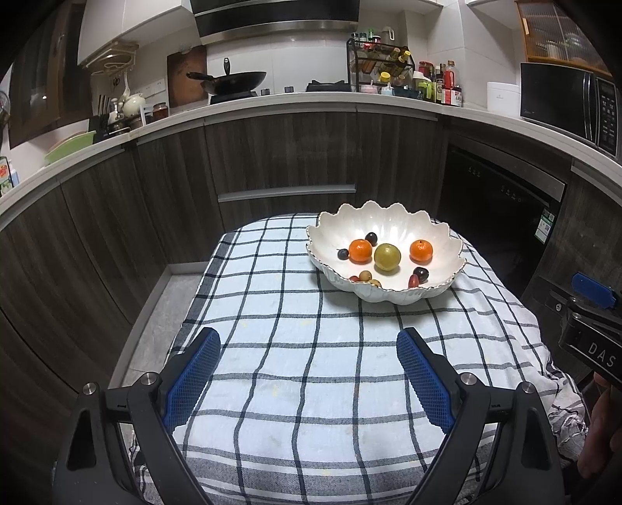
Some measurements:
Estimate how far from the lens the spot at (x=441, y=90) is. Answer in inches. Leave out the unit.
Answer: 29.4
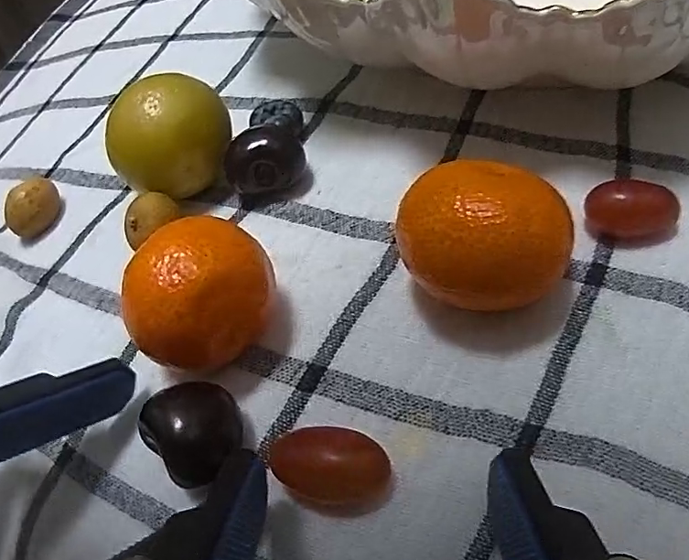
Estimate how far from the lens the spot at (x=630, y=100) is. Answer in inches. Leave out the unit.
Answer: 7.4
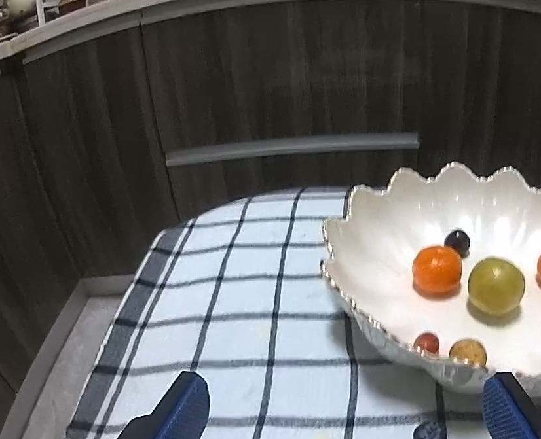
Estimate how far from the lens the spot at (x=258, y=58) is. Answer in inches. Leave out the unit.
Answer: 31.2
